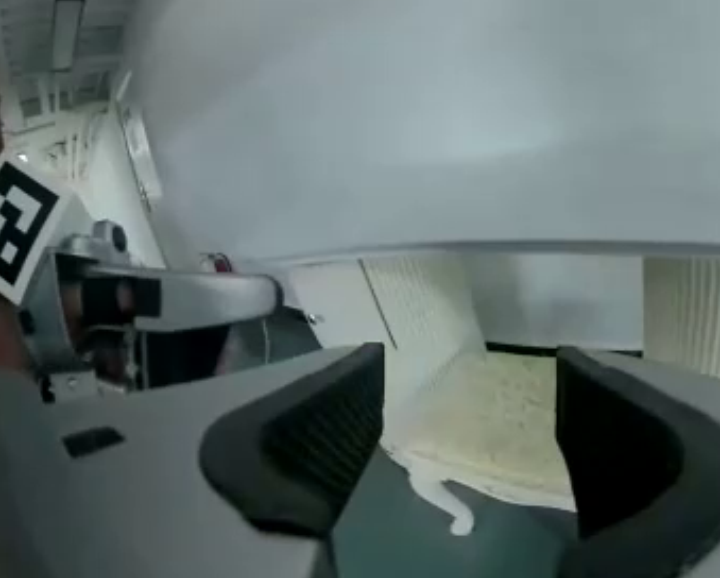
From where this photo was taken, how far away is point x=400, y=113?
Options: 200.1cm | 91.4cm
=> 91.4cm
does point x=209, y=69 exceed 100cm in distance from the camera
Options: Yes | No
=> Yes
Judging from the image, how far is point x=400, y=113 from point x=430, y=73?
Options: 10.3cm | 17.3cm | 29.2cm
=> 17.3cm
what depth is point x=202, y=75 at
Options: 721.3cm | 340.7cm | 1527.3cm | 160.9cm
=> 160.9cm
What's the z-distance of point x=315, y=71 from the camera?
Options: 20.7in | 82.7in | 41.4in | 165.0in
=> 41.4in
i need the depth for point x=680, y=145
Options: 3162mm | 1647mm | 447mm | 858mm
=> 447mm
